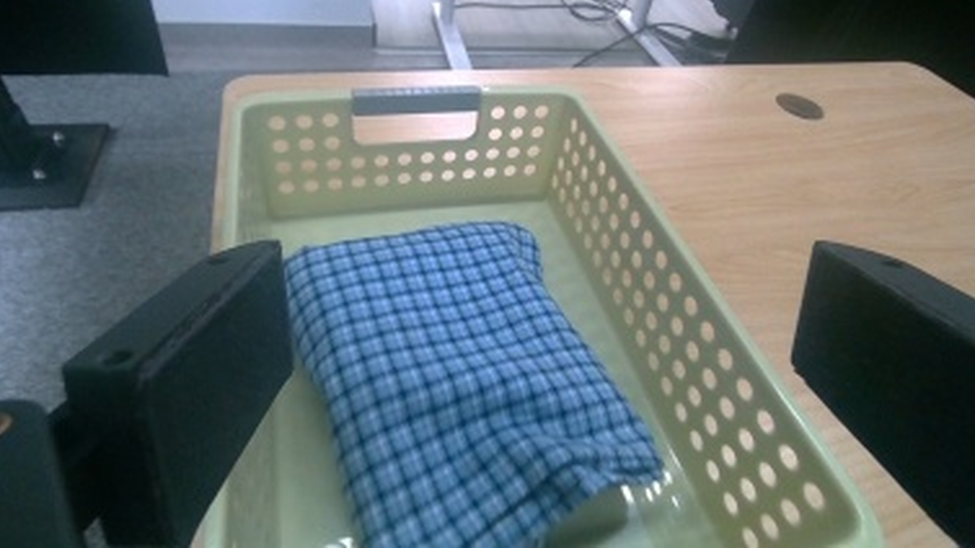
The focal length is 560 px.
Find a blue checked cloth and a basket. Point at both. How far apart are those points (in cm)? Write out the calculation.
Blue checked cloth: pixel (490, 430), depth: about 24.2 cm
Basket: pixel (321, 184), depth: about 35.9 cm
Difference across the image: about 15.9 cm
Depth difference = 35.9 - 24.2 = 11.7 cm
Distance = sqrt(difference across the image^2 + depth difference^2) = sqrt(15.9^2 + 11.7^2) = 19.7 cm
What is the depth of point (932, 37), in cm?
125.7
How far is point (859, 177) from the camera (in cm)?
49.9
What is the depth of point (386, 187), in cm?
37.4
